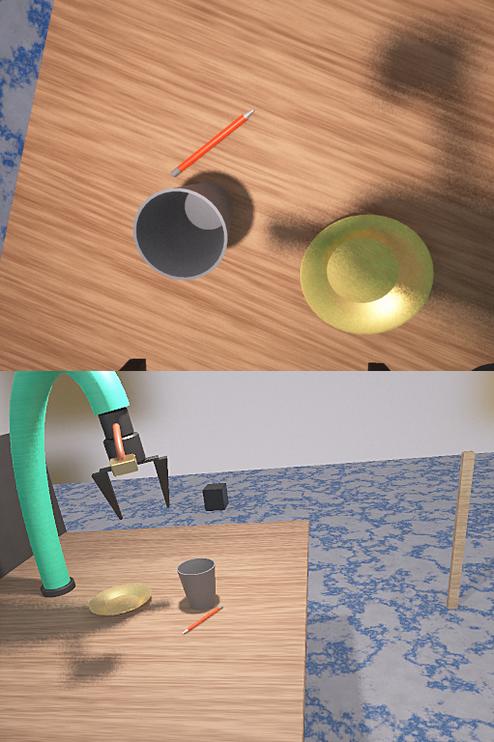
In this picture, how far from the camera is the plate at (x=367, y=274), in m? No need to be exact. 0.37 m
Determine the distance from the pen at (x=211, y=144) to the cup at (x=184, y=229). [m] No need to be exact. 0.11 m
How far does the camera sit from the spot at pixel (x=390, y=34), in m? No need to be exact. 0.32 m
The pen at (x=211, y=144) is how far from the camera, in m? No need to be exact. 0.36 m
